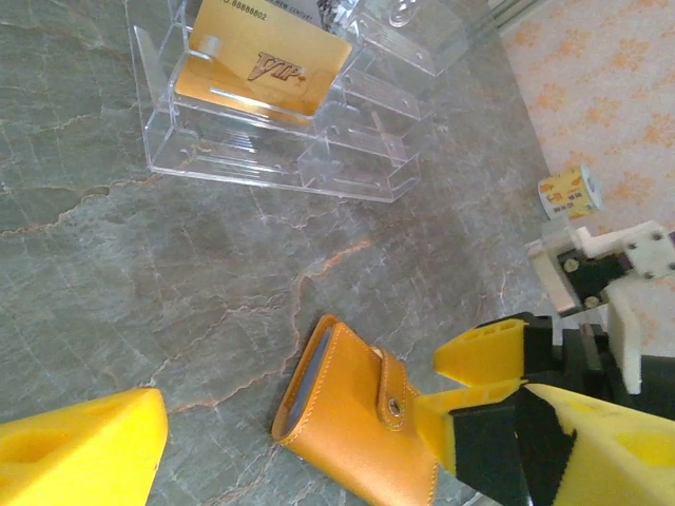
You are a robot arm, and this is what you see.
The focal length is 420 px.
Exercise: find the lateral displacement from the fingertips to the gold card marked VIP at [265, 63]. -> left 3.8 centimeters
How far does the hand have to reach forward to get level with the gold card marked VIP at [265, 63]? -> 16.1 centimeters
